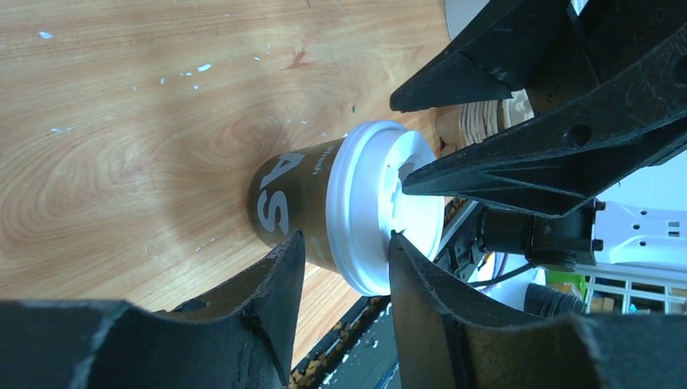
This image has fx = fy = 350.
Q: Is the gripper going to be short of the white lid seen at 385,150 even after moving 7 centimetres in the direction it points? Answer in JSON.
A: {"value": false}
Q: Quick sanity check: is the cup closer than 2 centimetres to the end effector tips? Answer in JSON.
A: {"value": true}
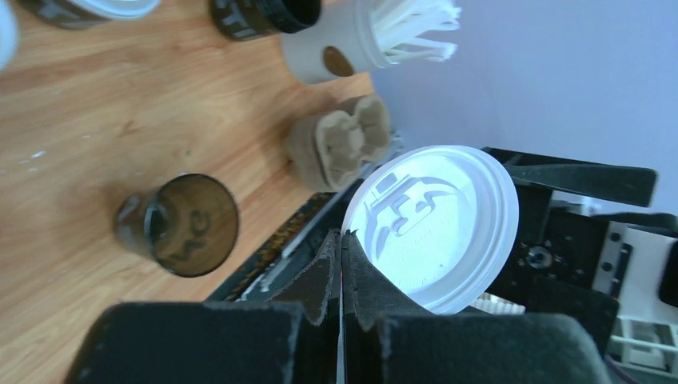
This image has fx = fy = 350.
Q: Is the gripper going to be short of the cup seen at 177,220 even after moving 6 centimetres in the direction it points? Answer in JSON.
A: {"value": true}
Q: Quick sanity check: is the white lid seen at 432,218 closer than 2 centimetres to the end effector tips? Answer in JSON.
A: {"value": false}
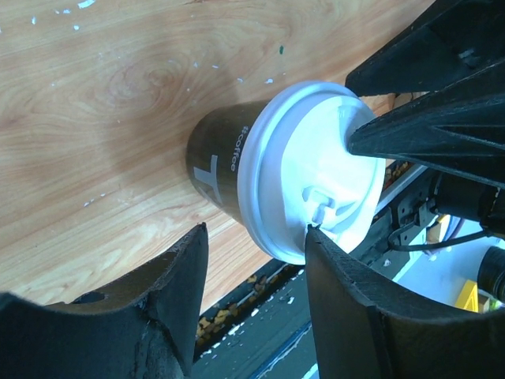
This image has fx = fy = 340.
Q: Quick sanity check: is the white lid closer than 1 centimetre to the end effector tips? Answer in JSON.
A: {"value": false}
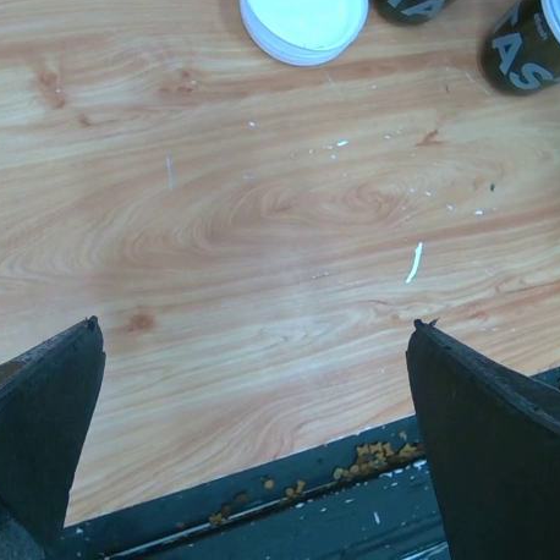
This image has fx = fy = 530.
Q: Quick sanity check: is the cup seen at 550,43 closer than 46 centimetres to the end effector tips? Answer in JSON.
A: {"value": true}
